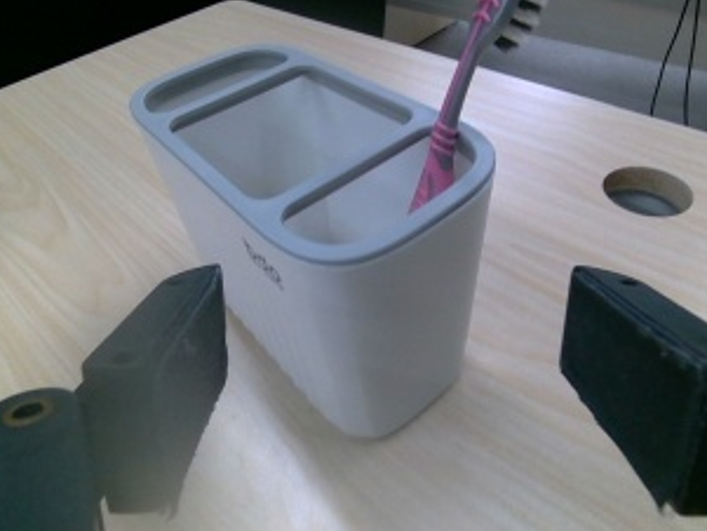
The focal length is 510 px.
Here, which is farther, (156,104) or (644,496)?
(156,104)

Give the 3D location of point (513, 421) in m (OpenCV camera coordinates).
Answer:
(0.067, 0.066, 0.216)

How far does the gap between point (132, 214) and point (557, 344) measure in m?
0.275

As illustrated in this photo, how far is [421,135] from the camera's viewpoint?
0.173 meters

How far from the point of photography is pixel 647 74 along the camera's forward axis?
1.466 meters

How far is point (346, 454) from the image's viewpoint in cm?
21.3

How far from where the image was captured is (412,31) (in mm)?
2034

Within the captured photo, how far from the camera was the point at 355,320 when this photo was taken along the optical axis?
15.2cm

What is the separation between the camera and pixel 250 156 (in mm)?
240

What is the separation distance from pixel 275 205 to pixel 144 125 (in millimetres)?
81

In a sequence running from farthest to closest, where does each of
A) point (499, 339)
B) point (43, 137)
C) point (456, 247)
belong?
1. point (43, 137)
2. point (499, 339)
3. point (456, 247)

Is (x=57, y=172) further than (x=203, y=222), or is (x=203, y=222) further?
(x=57, y=172)

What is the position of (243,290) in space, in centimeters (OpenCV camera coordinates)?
(-4.6, 1.0, 21.5)

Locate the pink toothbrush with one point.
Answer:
(456, 99)

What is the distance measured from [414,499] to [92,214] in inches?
11.06

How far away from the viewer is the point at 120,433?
2.63 inches

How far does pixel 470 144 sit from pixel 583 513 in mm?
141

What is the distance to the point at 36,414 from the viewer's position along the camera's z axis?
0.202ft
